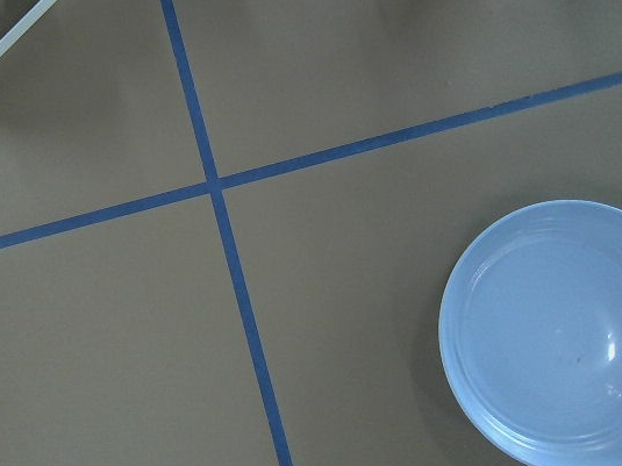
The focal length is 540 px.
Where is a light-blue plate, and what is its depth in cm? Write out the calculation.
Pixel: (530, 321)
Edge pixels: (530, 206), (530, 465)
Apparent size = 465 - 206 = 259 px
True size ~ 19.2 cm
Distance from the camera = focal length * true size / apparent size = 540 * 19.2 / 259 = 40.0 cm
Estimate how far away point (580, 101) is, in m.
0.436
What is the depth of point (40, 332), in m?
0.428
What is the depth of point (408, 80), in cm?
44.2
